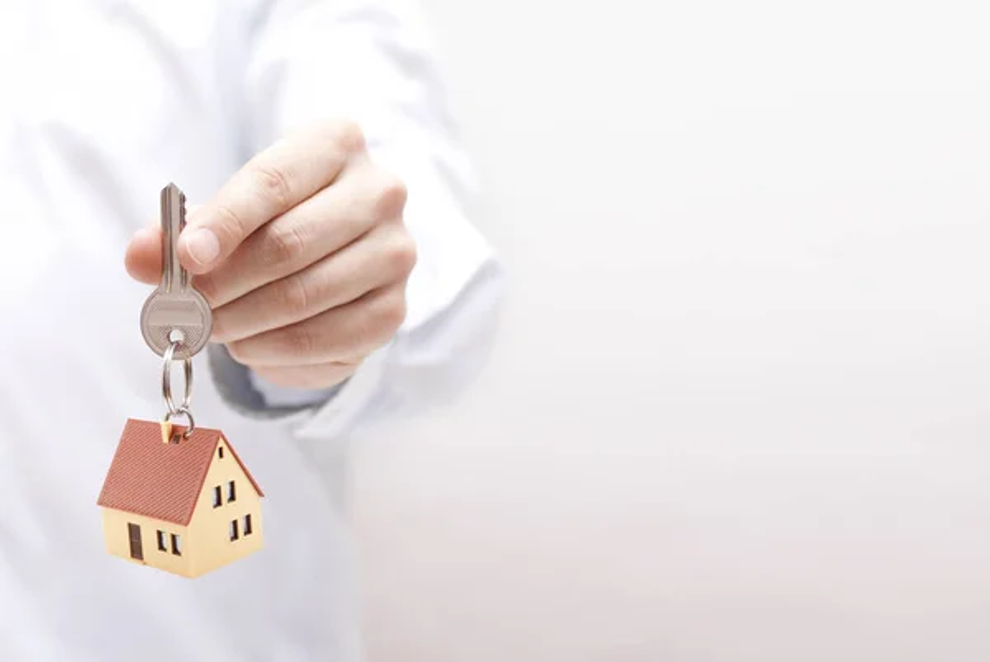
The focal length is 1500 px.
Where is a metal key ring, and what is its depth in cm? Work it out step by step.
Pixel: (169, 382)
Edges: (172, 342), (190, 421)
Size in the image = √((190 - 172)² + (421 - 342)²) = 81 px
Real size ≈ 2.7 cm
Depth = focal length · real size / size in the image = 1500 · 2.7 / 81 = 50.0 cm
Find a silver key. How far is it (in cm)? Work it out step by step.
Pixel: (175, 293)
Edges: (170, 184), (177, 359)
Size in the image = √((177 - 170)² + (359 - 184)²) = 175 px
Real size ≈ 5.8 cm
Depth = focal length · real size / size in the image = 1500 · 5.8 / 175 = 49.7 cm
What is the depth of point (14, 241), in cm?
70.5
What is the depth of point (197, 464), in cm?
50.7
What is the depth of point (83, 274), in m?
0.727
